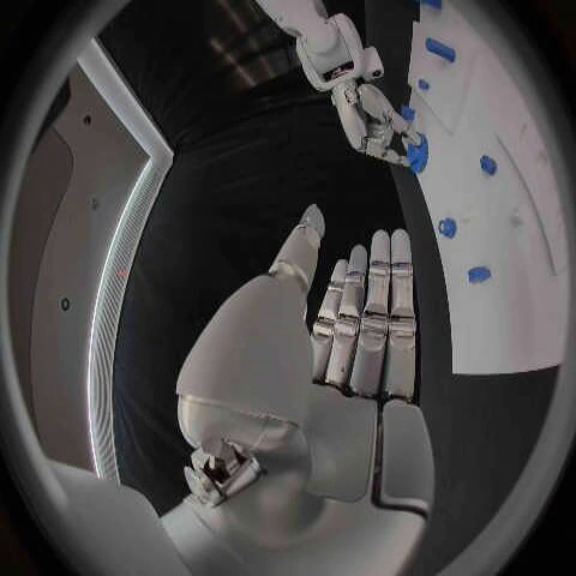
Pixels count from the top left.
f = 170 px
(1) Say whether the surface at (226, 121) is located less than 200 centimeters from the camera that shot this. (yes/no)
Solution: yes
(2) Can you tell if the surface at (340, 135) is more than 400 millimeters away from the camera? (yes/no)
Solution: yes
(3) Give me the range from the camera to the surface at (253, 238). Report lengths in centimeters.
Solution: 72 centimeters
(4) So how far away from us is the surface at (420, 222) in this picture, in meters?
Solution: 0.25 meters
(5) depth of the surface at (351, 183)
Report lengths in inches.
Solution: 28 inches
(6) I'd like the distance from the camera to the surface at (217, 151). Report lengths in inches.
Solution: 41 inches
